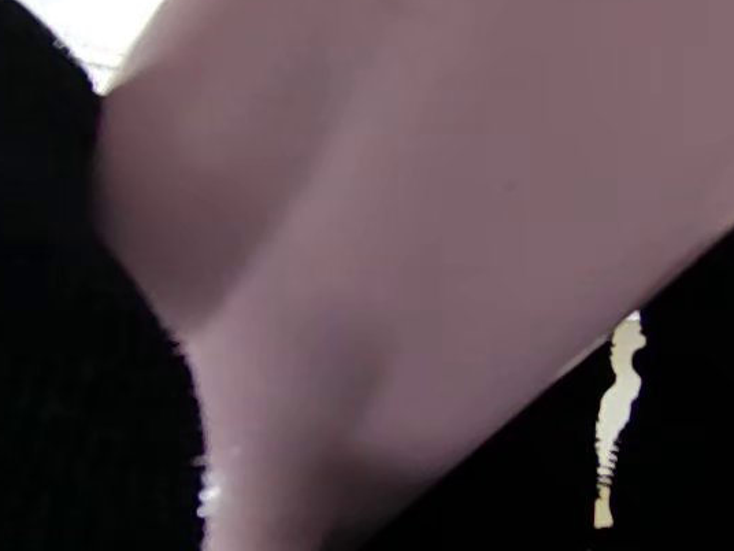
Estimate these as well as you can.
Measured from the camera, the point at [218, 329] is 3.6 inches away.
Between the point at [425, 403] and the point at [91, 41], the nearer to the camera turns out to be the point at [425, 403].
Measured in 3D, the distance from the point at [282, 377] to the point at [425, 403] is 0.7 inches.
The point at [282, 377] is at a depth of 3.7 inches.
